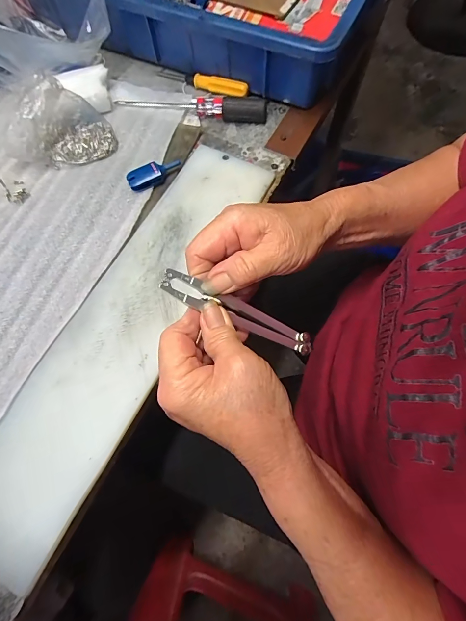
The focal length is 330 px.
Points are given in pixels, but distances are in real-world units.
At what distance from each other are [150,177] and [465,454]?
0.342 metres

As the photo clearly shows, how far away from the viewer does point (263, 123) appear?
0.386 meters

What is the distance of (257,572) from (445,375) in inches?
30.79

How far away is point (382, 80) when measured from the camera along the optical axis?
1.402 meters

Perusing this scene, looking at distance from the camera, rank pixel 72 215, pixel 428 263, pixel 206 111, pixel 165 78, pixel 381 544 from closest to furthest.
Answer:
pixel 381 544 → pixel 428 263 → pixel 72 215 → pixel 206 111 → pixel 165 78

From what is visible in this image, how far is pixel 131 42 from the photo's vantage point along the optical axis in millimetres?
410

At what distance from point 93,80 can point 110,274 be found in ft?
0.819

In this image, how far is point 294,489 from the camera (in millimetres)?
171

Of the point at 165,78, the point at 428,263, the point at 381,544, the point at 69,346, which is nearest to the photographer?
the point at 381,544

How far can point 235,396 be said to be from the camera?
17.5 cm

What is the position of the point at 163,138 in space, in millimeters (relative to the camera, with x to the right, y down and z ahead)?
(-78, -194, 373)

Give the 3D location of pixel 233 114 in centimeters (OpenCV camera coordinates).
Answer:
(0.0, -22.3, 37.7)

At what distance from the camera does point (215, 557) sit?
29.51 inches

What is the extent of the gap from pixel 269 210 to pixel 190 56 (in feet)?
0.994

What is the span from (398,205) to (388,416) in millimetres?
168

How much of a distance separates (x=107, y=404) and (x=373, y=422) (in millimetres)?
193

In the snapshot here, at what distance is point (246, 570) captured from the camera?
73.6cm

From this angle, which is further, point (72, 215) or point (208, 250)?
point (72, 215)

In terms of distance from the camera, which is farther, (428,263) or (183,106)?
(183,106)

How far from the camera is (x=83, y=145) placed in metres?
0.364

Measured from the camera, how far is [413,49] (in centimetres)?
153.8

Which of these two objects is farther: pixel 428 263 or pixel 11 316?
pixel 11 316

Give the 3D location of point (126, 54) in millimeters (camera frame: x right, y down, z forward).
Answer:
(-142, -341, 442)
